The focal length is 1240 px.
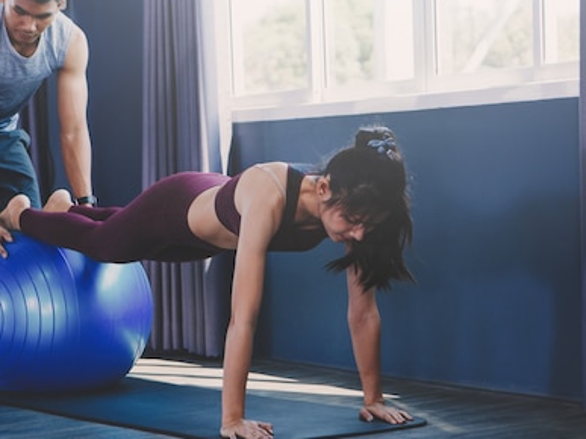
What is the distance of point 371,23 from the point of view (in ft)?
14.8

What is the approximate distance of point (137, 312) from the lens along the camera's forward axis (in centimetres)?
383

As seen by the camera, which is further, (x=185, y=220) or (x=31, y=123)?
(x=31, y=123)

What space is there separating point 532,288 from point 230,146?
157 centimetres

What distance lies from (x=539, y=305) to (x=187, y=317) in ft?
5.45

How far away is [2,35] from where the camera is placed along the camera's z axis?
12.7ft

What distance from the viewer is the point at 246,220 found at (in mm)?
3151

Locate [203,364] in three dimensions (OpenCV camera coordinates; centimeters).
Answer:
(-34, 55, 472)

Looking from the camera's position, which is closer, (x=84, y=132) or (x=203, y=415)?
(x=203, y=415)

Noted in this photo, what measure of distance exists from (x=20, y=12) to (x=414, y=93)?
1.37 metres

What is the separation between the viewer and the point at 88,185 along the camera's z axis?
4210mm

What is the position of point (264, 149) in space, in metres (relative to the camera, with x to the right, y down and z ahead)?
(-0.11, -0.27, 4.77)

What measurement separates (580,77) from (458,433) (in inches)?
41.0

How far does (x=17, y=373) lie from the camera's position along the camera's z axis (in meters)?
3.75

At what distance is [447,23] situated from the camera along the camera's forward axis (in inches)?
167

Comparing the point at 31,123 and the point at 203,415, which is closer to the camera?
the point at 203,415

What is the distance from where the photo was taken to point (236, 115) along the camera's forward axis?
16.0 ft

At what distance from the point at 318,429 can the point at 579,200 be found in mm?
1050

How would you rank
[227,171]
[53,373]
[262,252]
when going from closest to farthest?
[262,252]
[53,373]
[227,171]

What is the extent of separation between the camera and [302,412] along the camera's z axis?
3529 mm

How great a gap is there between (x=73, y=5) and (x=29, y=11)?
6.11 feet

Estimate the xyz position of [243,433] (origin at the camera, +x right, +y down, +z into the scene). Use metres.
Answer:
(-0.12, 0.53, 3.08)

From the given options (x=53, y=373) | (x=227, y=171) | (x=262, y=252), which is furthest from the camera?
(x=227, y=171)
